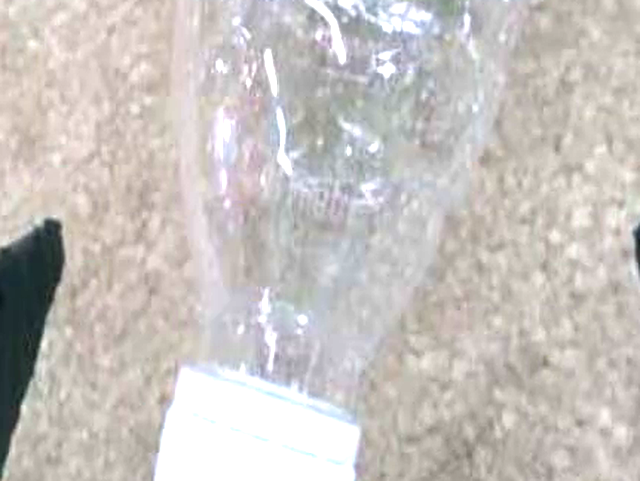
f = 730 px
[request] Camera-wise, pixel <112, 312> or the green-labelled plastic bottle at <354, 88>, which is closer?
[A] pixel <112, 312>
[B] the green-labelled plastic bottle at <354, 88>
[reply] B
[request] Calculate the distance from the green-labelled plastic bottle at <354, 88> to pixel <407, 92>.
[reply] 0.9 centimeters.
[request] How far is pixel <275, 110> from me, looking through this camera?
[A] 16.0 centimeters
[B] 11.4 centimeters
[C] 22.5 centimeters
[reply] B
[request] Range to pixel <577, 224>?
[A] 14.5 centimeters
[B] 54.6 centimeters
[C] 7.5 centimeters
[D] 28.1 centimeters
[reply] A
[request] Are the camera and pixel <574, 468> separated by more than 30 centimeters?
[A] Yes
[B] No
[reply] B
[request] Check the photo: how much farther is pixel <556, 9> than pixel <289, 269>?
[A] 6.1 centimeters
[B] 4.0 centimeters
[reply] B
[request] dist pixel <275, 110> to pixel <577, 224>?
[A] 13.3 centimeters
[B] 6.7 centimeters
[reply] B
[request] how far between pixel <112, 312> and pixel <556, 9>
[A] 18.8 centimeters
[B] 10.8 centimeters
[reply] B
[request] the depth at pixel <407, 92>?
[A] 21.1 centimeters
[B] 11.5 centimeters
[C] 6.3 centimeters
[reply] B
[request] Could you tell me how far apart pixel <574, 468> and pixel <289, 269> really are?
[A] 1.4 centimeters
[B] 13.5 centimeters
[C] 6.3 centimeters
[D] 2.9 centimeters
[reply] C
